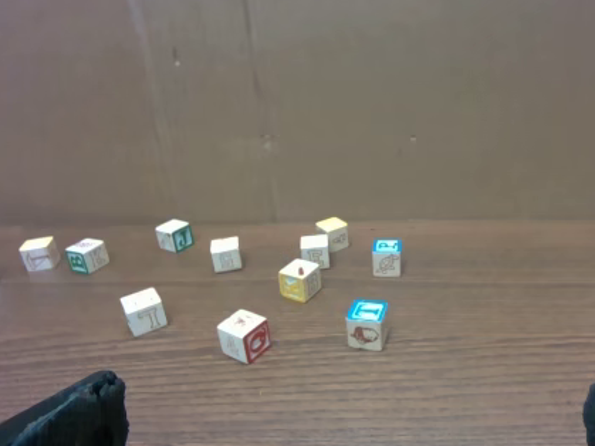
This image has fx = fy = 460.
dist the wooden cube at pixel (243, 331) to the green-faced cube at pixel (173, 232)	24.8 cm.
the wooden cube at pixel (243, 331) or the green-faced cube at pixel (173, 232) farther away	The green-faced cube.
gripper opening for the wooden cube at pixel (243, 331)	4.5 cm.
